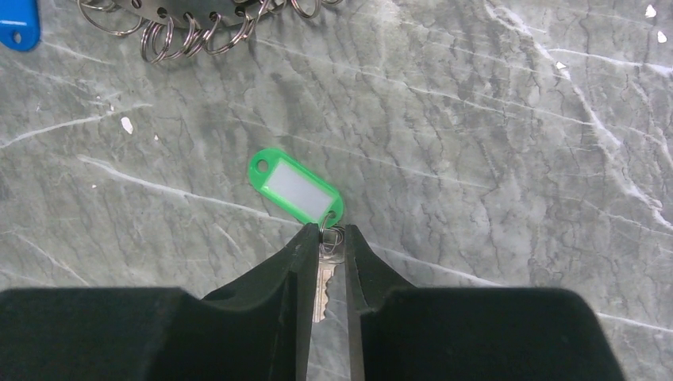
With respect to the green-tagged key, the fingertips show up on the right side of the frame.
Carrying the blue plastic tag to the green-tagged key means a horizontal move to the right in the frame.
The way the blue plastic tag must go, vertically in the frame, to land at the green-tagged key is down.
